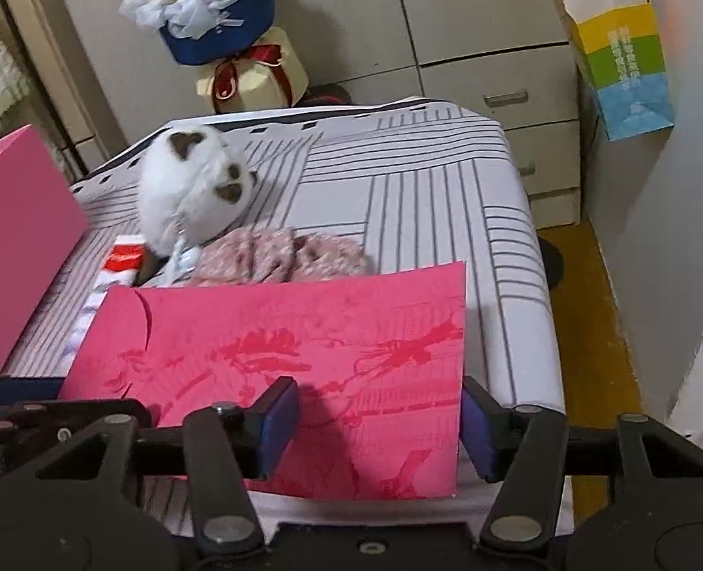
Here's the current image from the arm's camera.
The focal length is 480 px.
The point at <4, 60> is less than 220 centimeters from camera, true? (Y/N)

Y

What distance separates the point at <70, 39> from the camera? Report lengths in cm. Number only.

103.7

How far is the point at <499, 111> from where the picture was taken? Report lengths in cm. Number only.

100.0

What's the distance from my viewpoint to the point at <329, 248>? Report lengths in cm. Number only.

24.8

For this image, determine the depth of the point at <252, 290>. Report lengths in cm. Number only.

20.1

